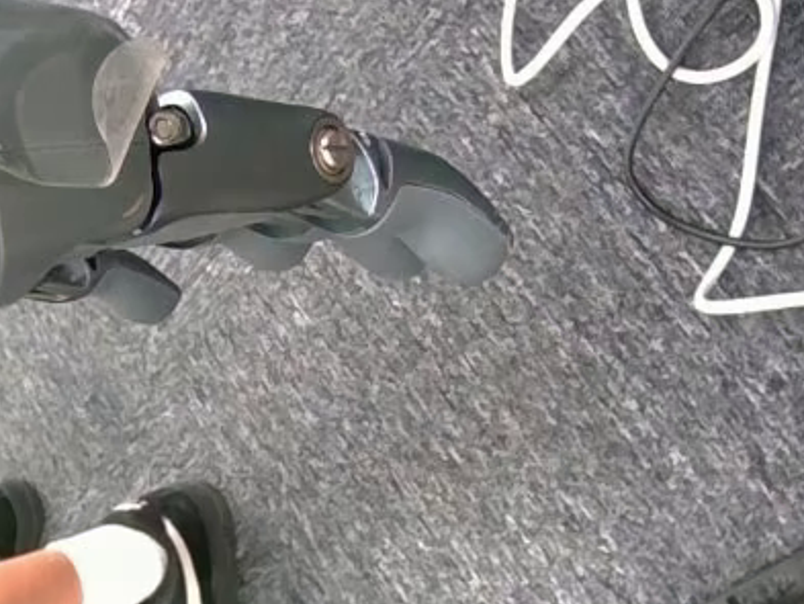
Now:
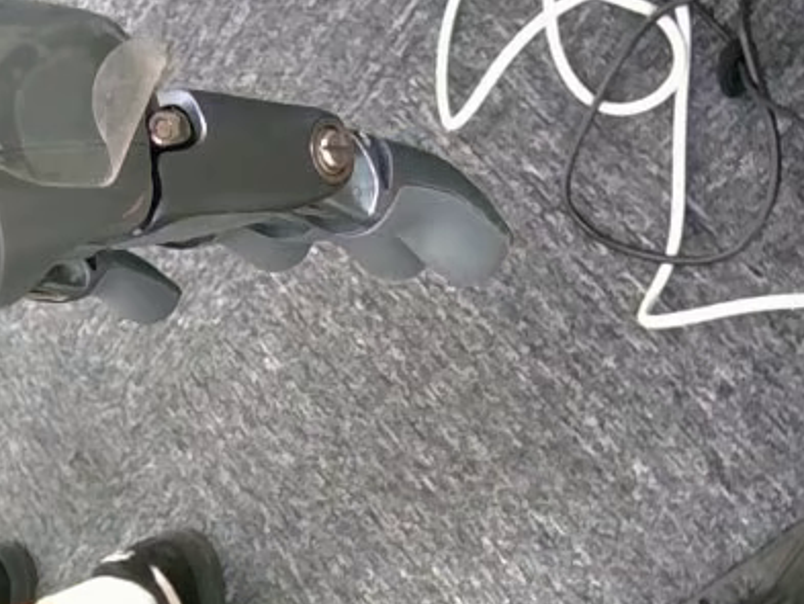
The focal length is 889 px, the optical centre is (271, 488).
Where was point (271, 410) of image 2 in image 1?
[297, 367]
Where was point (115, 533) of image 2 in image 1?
[127, 480]
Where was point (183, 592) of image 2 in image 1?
[193, 546]
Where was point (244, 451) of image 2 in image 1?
[266, 407]
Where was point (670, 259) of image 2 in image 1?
[732, 241]
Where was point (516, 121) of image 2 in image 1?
[582, 82]
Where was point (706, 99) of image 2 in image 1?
[790, 72]
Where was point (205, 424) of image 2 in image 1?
[227, 376]
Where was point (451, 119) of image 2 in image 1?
[513, 75]
